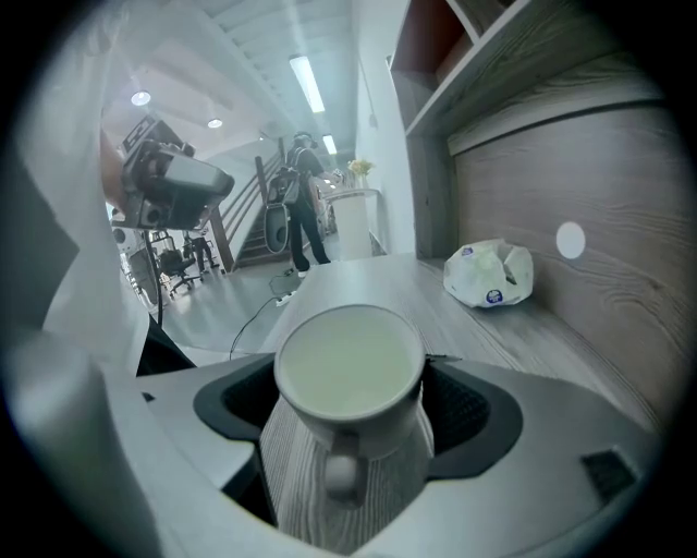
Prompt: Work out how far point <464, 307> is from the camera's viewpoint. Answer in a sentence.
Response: From the look of it, point <464, 307> is 23.0 centimeters from the camera.

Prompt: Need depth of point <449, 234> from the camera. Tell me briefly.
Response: The scene depth at point <449, 234> is 42.6 centimeters.

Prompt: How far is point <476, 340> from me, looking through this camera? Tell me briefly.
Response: Point <476, 340> sits 16.9 centimeters from the camera.

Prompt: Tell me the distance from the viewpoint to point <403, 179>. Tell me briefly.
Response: The camera sees point <403, 179> at a depth of 84.3 centimeters.

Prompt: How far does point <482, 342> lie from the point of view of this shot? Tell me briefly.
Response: The distance between the lens and point <482, 342> is 16.3 centimeters.

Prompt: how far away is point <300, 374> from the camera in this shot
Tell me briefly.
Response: In camera coordinates, point <300, 374> has a depth of 6.8 centimeters.

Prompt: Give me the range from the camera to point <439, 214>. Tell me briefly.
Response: Point <439, 214> lies at roughly 40.8 centimeters from the camera.

